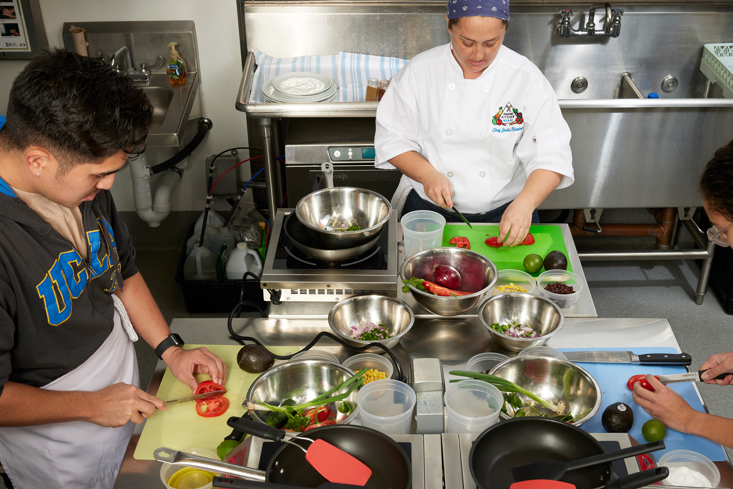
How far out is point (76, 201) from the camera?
1.56m

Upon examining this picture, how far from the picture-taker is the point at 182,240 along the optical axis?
4226 millimetres

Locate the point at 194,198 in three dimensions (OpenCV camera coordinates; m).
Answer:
(-1.00, -0.27, 4.18)

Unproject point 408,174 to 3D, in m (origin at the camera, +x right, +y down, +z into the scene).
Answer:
(0.15, -0.25, 2.52)

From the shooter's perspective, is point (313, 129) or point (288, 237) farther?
point (313, 129)

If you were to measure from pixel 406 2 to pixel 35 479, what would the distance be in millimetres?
2813

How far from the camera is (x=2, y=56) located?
3.72 metres

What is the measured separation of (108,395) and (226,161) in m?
2.43

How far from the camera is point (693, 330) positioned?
350cm

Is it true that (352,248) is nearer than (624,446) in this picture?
No

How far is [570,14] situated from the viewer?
3.63 m

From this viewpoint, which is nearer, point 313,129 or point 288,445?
point 288,445

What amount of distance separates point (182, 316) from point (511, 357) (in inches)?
89.5

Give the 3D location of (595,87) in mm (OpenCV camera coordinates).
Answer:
(1265, -866, 3826)

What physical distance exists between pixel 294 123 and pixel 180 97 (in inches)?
22.4

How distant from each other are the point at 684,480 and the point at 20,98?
1585mm

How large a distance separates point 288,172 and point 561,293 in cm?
168

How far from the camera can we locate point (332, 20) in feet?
12.1

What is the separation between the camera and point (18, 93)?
143cm

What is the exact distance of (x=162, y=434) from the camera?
169cm

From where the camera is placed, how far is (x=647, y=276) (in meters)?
3.93

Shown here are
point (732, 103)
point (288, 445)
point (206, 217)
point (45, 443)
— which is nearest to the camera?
point (288, 445)

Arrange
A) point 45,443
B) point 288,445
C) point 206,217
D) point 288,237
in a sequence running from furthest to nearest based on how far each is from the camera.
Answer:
point 206,217, point 288,237, point 45,443, point 288,445
